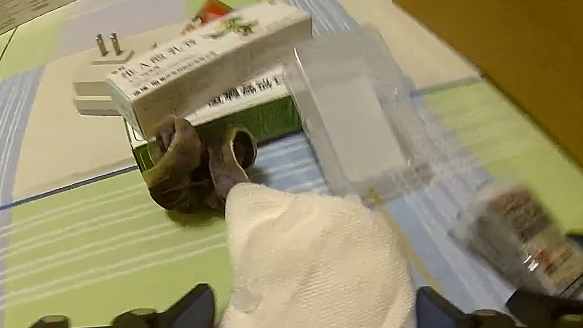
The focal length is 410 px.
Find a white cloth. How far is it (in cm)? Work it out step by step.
Pixel: (315, 323)
Edge pixels: (232, 288), (413, 310)
Size in the image = sqrt((413 - 232)^2 + (310 - 288)^2) = 182 px
Real size ≈ 6.3 cm
Distance = focal length * real size / size in the image = 410 * 6.3 / 182 = 14.2 cm
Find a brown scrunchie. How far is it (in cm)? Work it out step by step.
Pixel: (193, 175)
Edge pixels: (157, 161), (247, 175)
Size in the image = sqrt((247 - 157)^2 + (175 - 161)^2) = 91 px
Real size ≈ 4.3 cm
Distance = focal length * real size / size in the image = 410 * 4.3 / 91 = 19.4 cm
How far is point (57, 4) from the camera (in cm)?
38.3
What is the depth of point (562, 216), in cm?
21.3
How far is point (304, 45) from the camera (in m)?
0.225
